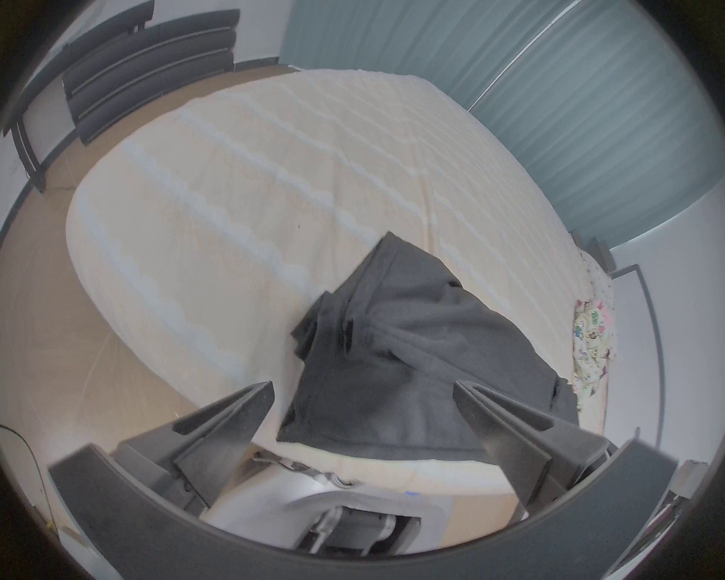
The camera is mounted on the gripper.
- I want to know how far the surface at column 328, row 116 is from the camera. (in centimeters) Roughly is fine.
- 23 cm.
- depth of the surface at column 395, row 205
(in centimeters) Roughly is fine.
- 21 cm.
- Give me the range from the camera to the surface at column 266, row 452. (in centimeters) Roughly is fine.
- 11 cm.
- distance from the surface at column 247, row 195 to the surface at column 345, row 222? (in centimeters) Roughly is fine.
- 9 cm.
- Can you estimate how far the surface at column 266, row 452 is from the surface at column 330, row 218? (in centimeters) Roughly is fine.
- 20 cm.
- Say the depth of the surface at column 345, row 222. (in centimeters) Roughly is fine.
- 18 cm.
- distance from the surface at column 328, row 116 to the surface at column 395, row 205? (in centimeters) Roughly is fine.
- 18 cm.
